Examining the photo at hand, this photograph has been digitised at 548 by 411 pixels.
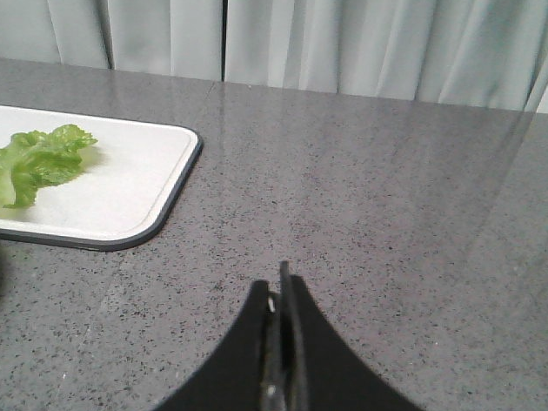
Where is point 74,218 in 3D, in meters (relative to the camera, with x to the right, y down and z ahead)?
(-0.182, 0.012, 0.392)

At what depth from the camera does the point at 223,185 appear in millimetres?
469

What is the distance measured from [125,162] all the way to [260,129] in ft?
0.64

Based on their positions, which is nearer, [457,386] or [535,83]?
[457,386]

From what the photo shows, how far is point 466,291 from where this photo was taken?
0.37 m

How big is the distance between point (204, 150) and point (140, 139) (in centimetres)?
7.9

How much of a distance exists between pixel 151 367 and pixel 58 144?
278 millimetres

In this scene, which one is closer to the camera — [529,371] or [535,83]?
[529,371]

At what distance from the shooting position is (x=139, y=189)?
0.44 metres

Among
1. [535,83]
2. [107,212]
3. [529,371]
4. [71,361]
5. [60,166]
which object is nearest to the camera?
[71,361]

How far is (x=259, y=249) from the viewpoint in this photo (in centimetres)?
38.7

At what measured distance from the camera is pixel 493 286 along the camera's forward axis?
37.5 cm

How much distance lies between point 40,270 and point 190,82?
1.497ft

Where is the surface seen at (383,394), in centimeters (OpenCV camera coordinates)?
(1.6, 2.8, 6.6)

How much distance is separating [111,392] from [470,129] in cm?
59.9

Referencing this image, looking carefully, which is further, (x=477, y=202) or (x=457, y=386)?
(x=477, y=202)

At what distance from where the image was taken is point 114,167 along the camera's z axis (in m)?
0.47

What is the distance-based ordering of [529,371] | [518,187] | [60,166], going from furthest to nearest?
[518,187] → [60,166] → [529,371]

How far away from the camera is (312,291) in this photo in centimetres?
35.1

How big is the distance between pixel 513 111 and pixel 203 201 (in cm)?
57.9

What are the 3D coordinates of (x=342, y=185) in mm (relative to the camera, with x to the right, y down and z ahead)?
(78, -23, 489)

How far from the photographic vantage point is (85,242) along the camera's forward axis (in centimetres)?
36.6

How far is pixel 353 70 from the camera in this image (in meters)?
0.71
